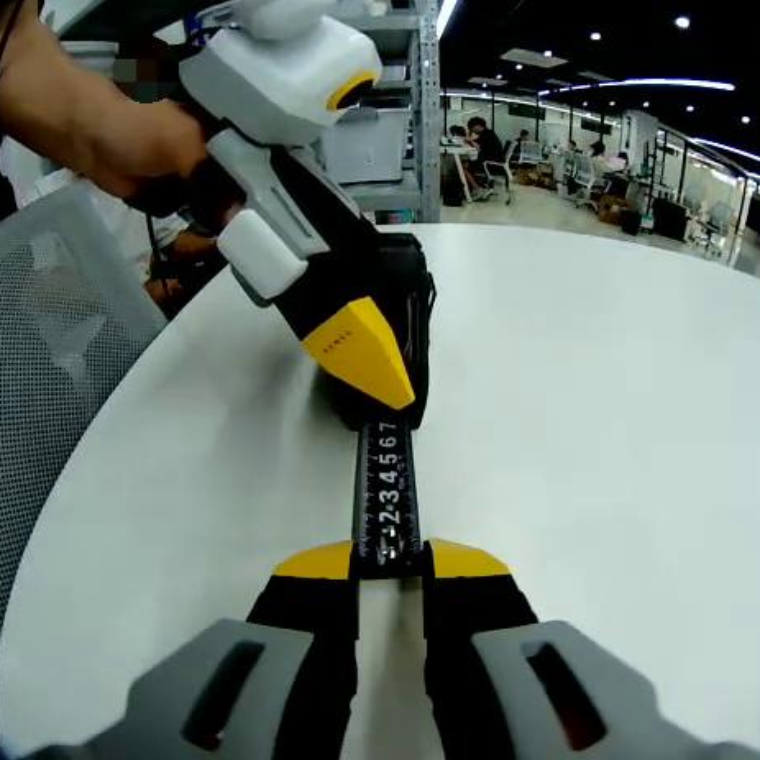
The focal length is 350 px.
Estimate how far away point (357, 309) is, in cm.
12.9
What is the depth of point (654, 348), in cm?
22.7
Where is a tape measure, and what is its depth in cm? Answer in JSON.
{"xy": [386, 537], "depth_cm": 11.3}
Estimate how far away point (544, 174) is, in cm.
440.2
